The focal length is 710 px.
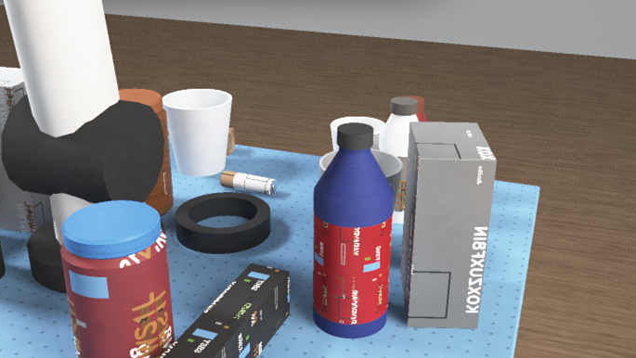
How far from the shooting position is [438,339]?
62.1cm

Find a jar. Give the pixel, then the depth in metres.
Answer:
(117,292), 0.513 metres

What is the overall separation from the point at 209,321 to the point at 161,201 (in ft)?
0.942

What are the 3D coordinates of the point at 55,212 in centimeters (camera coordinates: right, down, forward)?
(-25.1, 3.2, 69.0)

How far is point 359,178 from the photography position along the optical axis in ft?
1.885

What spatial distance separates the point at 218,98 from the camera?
96.9cm

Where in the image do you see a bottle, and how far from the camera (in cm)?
[352,238], 58.3 cm

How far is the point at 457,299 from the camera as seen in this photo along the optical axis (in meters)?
0.624

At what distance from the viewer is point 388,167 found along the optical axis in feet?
2.498

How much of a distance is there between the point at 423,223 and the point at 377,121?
33.2cm

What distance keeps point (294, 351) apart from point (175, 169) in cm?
43.1

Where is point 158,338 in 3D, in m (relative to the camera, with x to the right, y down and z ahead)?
(-0.121, 0.121, 0.548)

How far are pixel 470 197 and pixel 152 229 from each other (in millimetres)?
254

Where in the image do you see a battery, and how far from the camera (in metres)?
(248, 183), 0.889 metres

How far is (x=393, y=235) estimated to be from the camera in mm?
798

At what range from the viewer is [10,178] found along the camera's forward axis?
67.7 cm

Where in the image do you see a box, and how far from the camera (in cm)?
[218,343], 53.9 cm

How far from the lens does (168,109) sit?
90.8cm
